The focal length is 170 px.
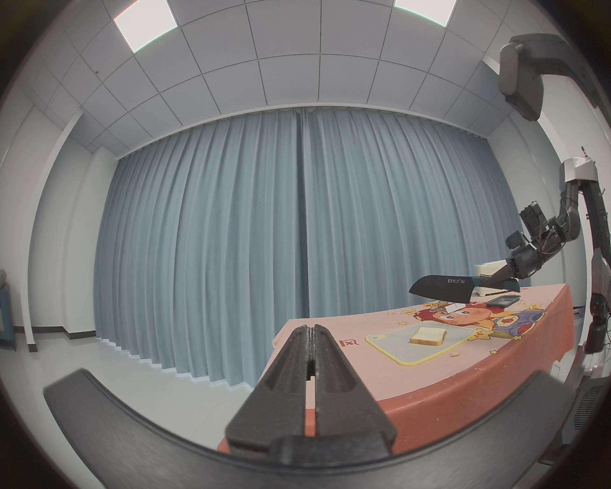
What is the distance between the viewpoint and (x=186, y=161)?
1554mm

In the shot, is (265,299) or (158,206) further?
(158,206)

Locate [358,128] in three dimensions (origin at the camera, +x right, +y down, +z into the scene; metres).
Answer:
(0.601, -1.295, 1.577)

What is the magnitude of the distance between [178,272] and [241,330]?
30.85 inches

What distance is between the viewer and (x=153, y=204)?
144.1 cm

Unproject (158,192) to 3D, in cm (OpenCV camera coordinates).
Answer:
(-167.9, -58.2, 146.4)

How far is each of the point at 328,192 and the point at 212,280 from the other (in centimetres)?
123.5

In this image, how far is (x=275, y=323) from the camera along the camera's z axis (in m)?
1.163

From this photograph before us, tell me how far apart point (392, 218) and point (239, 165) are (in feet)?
4.992

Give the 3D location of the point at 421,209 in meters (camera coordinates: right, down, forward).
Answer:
(1.103, -0.325, 1.347)

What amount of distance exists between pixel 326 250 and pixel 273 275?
1.481ft

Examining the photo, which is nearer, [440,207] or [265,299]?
[265,299]

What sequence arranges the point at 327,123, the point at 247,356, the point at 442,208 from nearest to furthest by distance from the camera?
the point at 247,356 → the point at 442,208 → the point at 327,123

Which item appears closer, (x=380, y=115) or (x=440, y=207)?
(x=440, y=207)

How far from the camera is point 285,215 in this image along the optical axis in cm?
134.3

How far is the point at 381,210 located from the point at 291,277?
0.944 meters

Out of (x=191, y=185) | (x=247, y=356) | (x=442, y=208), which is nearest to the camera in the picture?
(x=247, y=356)

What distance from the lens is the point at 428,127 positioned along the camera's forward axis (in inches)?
62.46

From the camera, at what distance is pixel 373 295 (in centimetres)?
120.4

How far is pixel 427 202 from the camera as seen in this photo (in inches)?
53.11

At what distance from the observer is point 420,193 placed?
137.7 cm

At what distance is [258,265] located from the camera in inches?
50.44

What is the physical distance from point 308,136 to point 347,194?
0.770m
